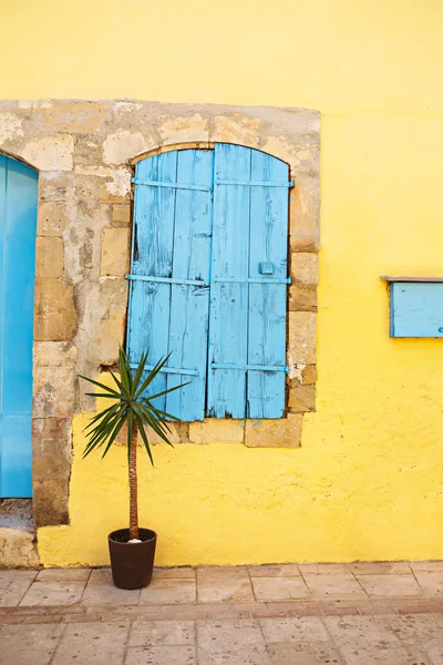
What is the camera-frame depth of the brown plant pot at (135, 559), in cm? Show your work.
Opposite edges: (128, 528), (128, 590)
Physical size across the view ≈ 35.8 cm
Size in the image = 590 − 528 = 62 px
Focal length ≈ 620 px
Depth = focal length × physical size ÷ size in the image = 620 × 35.8 ÷ 62 = 358.0 cm
